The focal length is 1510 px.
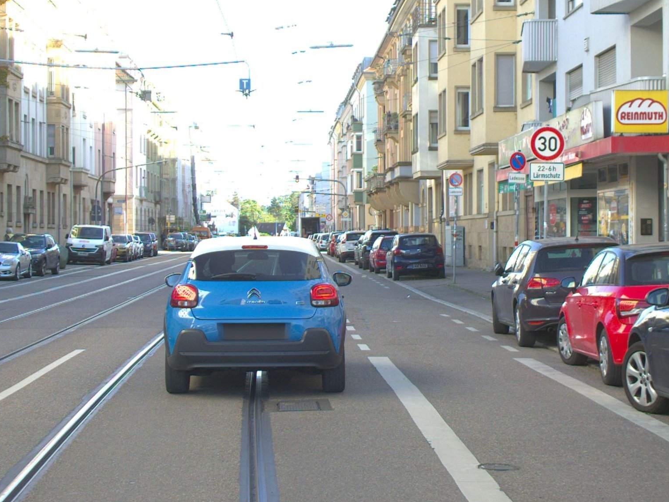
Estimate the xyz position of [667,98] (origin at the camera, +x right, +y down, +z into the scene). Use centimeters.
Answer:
(629, -286, 2864)

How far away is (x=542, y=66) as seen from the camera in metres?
46.6

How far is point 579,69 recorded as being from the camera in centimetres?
3970

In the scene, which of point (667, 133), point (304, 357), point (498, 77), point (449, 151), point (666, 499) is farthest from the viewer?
point (449, 151)

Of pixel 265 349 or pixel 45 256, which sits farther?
pixel 45 256

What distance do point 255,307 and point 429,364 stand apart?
192 inches

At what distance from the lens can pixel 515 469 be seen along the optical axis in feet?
32.6

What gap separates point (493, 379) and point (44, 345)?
7.09 m

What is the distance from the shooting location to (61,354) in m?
18.6

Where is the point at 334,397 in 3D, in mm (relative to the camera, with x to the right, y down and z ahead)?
(-3, 1343, 13944)

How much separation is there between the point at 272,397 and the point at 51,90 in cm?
6657

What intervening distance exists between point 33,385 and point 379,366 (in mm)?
4251

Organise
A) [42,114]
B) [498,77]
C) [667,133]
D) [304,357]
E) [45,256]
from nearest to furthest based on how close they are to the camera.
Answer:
[304,357] → [667,133] → [498,77] → [45,256] → [42,114]

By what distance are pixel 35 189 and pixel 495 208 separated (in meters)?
26.3

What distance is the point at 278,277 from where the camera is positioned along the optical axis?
526 inches

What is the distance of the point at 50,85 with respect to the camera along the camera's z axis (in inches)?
3079

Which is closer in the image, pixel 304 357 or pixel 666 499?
pixel 666 499

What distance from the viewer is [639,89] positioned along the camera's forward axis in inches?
1185

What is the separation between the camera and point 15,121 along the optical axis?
65475mm

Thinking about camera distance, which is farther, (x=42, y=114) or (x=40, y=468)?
(x=42, y=114)

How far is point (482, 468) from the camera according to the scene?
9.94 metres

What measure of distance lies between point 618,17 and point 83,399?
23.6 metres

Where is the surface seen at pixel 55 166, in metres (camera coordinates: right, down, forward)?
(-14.68, -4.40, 79.11)
